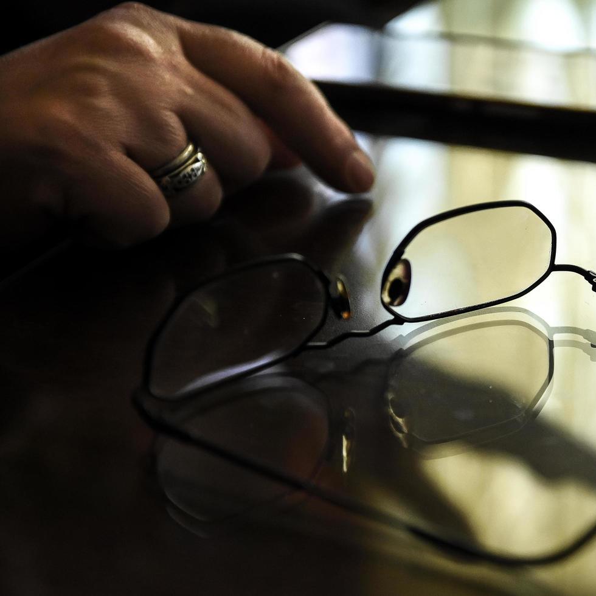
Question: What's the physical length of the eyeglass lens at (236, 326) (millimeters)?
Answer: 54 millimeters

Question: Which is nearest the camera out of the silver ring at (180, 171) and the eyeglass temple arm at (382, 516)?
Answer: The eyeglass temple arm

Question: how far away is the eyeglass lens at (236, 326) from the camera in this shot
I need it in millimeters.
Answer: 371 millimeters

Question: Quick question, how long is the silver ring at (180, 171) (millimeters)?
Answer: 17 millimeters

